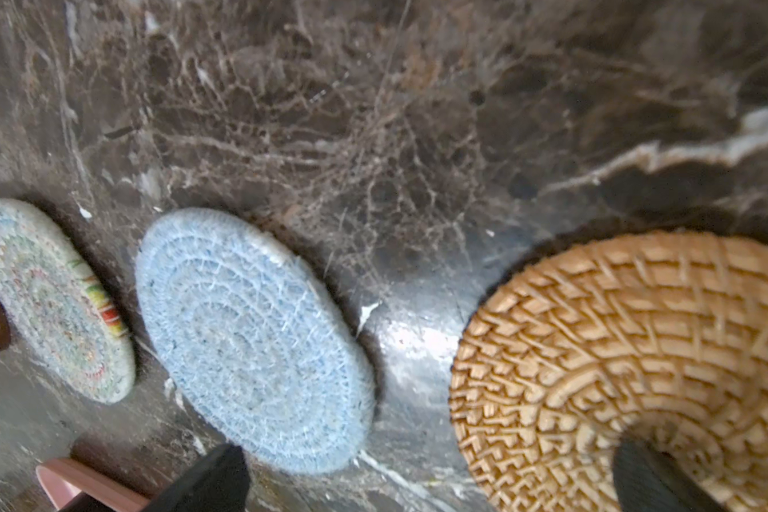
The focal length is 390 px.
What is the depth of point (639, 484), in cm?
8.5
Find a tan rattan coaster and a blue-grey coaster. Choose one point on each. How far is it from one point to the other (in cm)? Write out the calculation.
Tan rattan coaster: at (726, 347), depth ~ 7.6 cm
Blue-grey coaster: at (257, 349), depth ~ 13.8 cm
Difference in the image plane ~ 12.2 cm
Depth difference = 13.8 - 7.6 = 6.2 cm
Straight-line distance = sqrt(difference in the image plane**2 + depth difference**2) = sqrt(12.2**2 + 6.2**2) = 13.7 cm
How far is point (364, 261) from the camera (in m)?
0.112
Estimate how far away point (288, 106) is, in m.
0.103
